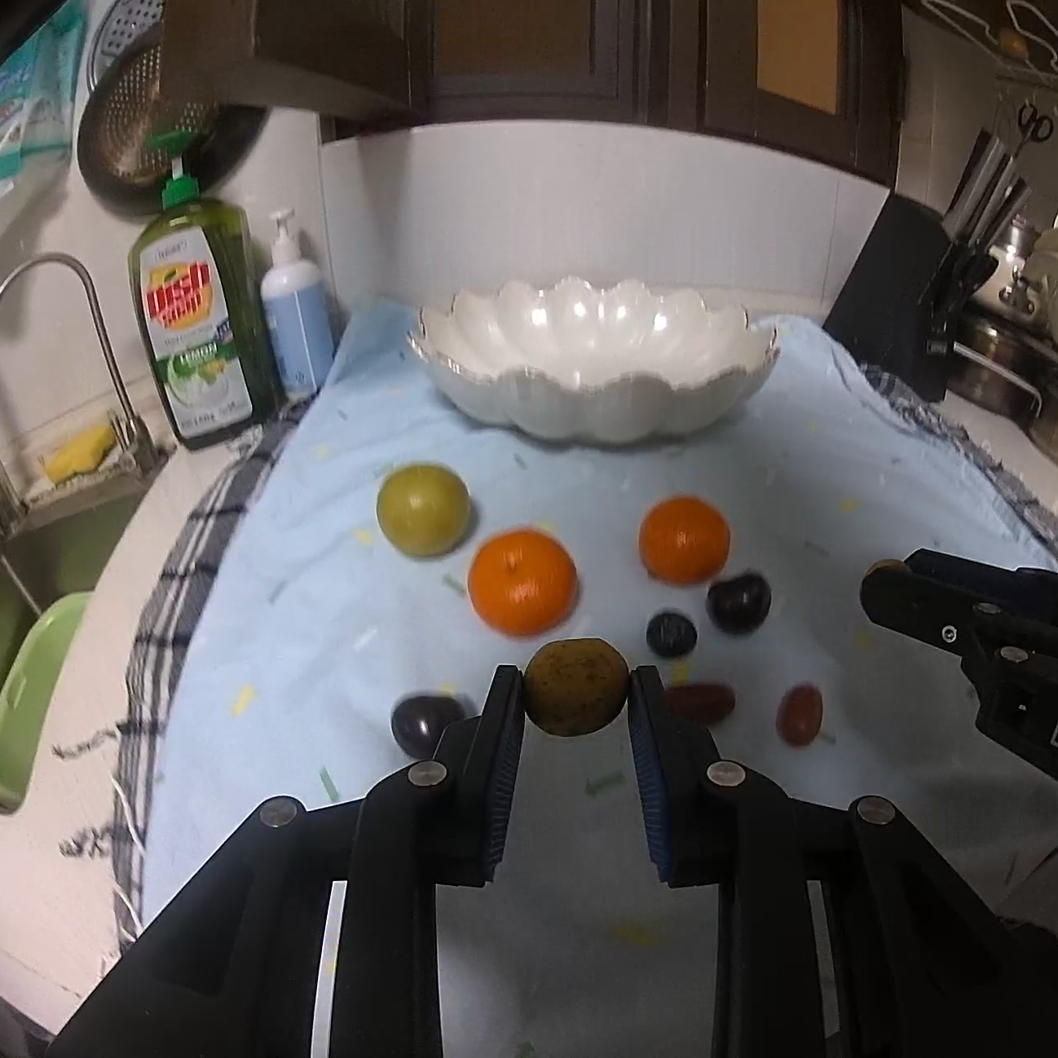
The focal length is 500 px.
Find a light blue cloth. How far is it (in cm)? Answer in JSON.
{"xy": [574, 956], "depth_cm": 11.5}
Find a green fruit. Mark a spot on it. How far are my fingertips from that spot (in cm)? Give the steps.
Where the fingertips would meet: pixel (574, 683), depth ≈ 13.1 cm
Green fruit: pixel (425, 508), depth ≈ 22.8 cm
Forward = object depth − fingertip depth = 22.8 − 13.1 = 9.7 cm
Right of the fingertips ≈ -7.1 cm
Down from the fingertips ≈ -5.6 cm
Straight-line distance = √(forward² + right² + down²) = √(9.7² + (-7.1)² + (-5.6)²) = 13.3 cm
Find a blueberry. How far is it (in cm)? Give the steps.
Pixel: (669, 632)
Edge pixels: (645, 634), (696, 634)
Span in the image = 696 − 645 = 51 px
Actual span ≈ 2.2 cm
Distance = focal length × actual span ÷ span in the image = 500 × 2.2 ÷ 51 = 21.6 cm
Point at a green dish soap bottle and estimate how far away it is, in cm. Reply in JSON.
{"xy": [189, 265], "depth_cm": 25.4}
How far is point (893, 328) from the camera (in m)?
0.431
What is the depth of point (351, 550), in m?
0.249
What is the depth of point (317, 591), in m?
0.226
